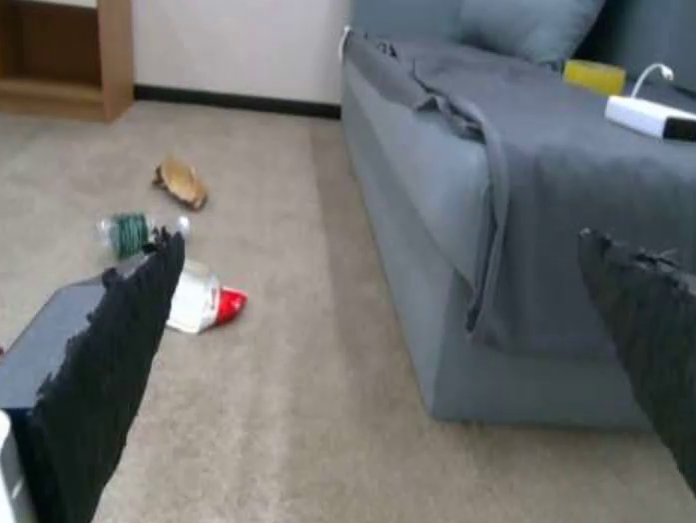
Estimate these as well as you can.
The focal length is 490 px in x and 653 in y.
**Question:** i need the depth for the spot at [152, 134]
Tell me briefly.
**Answer:** About 1.57 meters.

**Question:** i need the depth for the spot at [625, 53]
Tell me briefly.
**Answer:** About 1.24 meters.

**Question:** i need the depth for the spot at [515, 12]
Tell me briefly.
**Answer:** About 1.33 meters.

